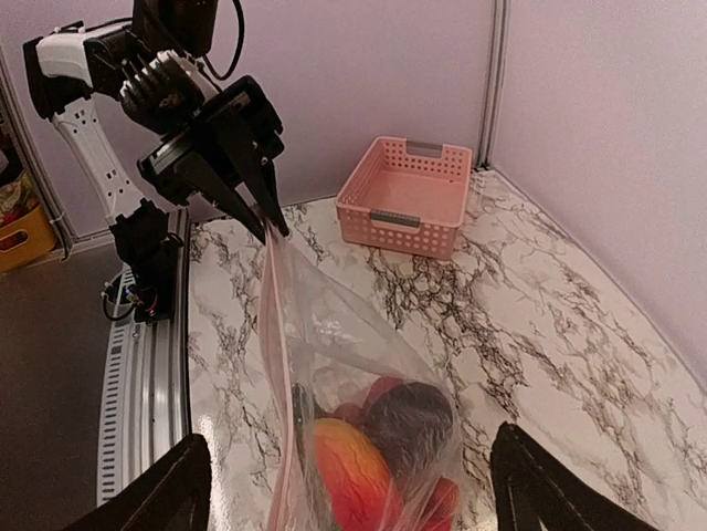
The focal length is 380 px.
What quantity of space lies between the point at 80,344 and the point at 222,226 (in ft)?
1.17

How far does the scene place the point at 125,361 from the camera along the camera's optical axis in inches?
19.28

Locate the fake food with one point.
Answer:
(369,454)

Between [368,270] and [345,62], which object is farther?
[345,62]

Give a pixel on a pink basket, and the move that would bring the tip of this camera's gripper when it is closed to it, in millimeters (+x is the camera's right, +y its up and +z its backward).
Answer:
(402,194), offset (120, 193, -680)

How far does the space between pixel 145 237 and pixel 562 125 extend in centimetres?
77.6

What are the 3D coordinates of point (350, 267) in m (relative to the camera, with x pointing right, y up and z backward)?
(0.011, -0.007, -0.625)

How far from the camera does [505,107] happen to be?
0.79m

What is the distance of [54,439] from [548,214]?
3.209 feet

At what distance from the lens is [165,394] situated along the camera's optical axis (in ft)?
1.48

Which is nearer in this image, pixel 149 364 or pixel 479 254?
pixel 149 364

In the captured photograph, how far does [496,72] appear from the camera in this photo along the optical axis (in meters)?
0.77

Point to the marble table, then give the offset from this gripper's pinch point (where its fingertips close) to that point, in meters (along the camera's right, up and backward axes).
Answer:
[531,320], offset (0.280, -0.034, -0.426)

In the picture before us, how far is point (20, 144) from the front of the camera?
543 mm

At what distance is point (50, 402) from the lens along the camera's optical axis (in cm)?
42.9

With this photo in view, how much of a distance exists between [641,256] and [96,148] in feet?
2.88

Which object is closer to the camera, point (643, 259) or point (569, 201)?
point (643, 259)

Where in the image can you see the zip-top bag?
(331, 332)

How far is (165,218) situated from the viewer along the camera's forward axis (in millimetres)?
556

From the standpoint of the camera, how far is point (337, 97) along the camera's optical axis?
2.408 feet

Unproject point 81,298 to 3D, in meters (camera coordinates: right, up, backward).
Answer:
(-0.488, -0.066, -0.591)
